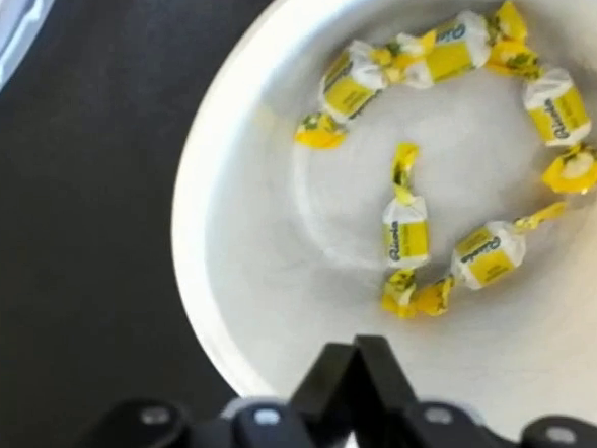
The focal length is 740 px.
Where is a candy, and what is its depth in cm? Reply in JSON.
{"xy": [354, 82], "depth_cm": 22.8}
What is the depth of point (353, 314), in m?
0.27
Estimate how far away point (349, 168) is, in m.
0.26
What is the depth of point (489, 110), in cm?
24.6
